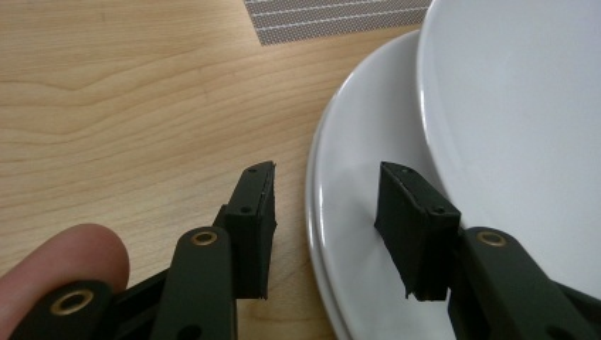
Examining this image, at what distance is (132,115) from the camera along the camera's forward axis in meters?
0.139

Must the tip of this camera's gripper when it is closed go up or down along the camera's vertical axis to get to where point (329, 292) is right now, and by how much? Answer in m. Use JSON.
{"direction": "down", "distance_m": 0.029}

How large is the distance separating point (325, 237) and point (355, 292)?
0.018 m

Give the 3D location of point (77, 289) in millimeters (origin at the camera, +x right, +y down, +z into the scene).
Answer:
(-40, 21, 55)

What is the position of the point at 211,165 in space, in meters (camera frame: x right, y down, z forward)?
(-0.038, -0.002, 0.131)

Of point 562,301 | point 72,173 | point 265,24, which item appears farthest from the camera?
point 265,24

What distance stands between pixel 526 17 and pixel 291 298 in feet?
0.581

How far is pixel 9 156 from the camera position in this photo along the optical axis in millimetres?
123

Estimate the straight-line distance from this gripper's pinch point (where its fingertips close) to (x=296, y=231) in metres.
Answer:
0.022

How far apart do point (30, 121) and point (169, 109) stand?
57 mm

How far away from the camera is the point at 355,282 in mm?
89

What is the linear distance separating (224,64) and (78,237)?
118 mm

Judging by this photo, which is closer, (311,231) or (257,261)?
(257,261)

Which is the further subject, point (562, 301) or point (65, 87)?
point (65, 87)

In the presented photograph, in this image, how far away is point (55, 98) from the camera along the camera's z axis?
13.9cm

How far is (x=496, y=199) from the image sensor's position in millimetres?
128

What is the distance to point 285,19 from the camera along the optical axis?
0.180 m

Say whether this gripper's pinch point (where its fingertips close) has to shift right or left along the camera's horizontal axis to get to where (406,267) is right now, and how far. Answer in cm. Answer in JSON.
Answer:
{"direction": "right", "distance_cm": 1.8}

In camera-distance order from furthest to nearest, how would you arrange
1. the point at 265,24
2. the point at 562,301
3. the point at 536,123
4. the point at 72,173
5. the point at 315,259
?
1. the point at 265,24
2. the point at 536,123
3. the point at 72,173
4. the point at 315,259
5. the point at 562,301

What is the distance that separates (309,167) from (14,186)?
0.114m

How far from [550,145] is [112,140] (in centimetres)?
19.8

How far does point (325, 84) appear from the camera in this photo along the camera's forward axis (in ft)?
0.523

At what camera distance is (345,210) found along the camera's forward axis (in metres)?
0.100

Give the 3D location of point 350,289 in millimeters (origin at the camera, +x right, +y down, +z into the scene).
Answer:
(14, 34, 88)

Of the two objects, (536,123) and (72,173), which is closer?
(72,173)

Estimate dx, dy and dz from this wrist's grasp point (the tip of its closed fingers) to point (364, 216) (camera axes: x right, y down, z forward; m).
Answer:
(0.012, 0.008, -0.012)

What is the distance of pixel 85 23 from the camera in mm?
163
